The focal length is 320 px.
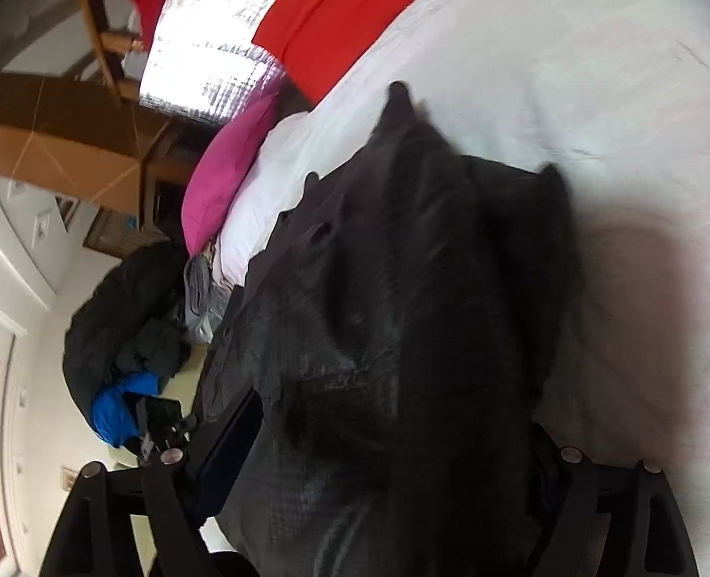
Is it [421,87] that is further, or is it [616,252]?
[421,87]

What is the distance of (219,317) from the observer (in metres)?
0.867

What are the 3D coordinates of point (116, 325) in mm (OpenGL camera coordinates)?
(-722, -102, -754)

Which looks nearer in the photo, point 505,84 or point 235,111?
point 505,84

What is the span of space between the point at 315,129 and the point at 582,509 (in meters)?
0.614

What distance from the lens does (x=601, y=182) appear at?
92 mm

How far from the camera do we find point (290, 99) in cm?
88.5

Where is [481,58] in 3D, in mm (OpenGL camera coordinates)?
(91, 172, -174)

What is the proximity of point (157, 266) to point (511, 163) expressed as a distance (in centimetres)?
100.4

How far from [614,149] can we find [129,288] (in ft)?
3.596

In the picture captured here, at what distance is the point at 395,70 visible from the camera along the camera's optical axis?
302 mm

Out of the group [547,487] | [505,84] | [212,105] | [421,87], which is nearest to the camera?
[547,487]

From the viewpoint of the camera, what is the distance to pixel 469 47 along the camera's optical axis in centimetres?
19.1

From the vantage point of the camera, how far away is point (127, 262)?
0.889 m

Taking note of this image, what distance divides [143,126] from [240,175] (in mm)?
720

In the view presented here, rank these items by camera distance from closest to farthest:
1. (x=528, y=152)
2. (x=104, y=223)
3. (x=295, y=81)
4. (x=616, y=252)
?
(x=616, y=252), (x=528, y=152), (x=295, y=81), (x=104, y=223)

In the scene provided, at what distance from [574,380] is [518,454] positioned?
3.8cm

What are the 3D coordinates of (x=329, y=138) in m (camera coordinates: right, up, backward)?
(-0.039, 0.219, -0.425)

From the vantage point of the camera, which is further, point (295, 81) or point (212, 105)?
point (212, 105)

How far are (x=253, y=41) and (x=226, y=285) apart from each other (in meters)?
0.757

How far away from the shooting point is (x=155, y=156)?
887mm

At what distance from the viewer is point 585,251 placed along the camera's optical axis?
0.093 m

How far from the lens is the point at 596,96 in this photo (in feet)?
0.309
